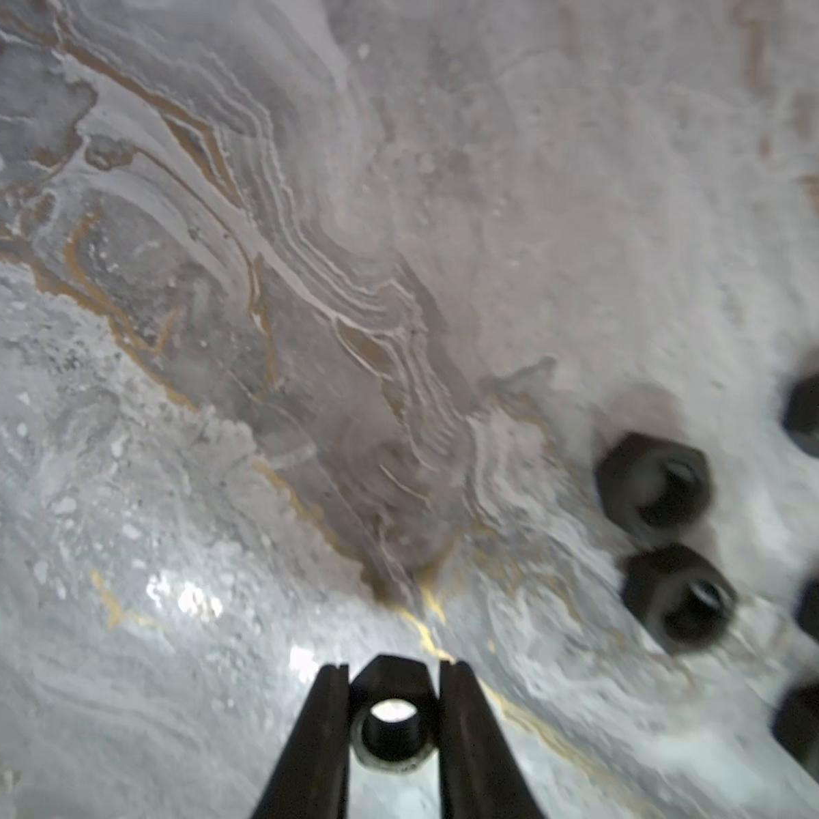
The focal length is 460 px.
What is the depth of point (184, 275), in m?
0.099
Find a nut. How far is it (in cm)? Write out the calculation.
Pixel: (680, 595)
Edge pixels: (645, 628), (709, 564)
Size in pixels = √((709 - 645)² + (628 - 564)²) = 91 px
Real size ≈ 1.9 cm
Distance = focal length × real size / size in pixels = 460 × 1.9 / 91 = 9.6 cm
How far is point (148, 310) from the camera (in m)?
0.100
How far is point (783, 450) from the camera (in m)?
0.110
